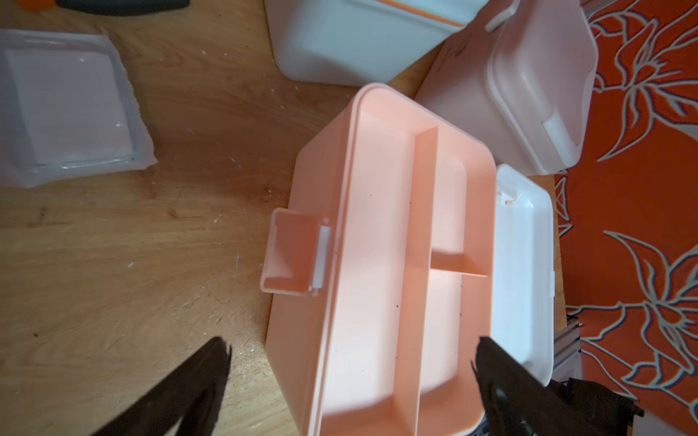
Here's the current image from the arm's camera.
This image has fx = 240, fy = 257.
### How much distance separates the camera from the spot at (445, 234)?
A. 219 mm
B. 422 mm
A

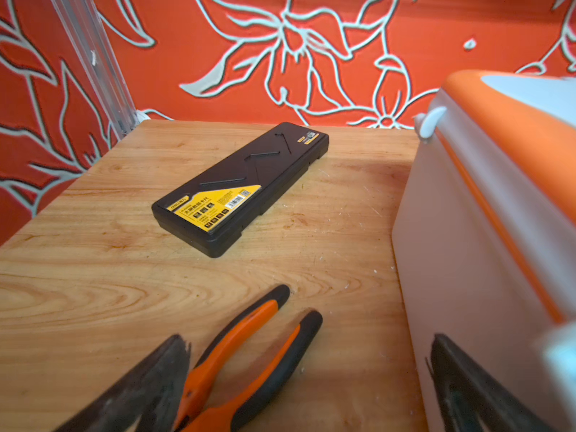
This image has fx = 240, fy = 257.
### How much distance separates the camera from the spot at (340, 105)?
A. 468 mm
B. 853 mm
A

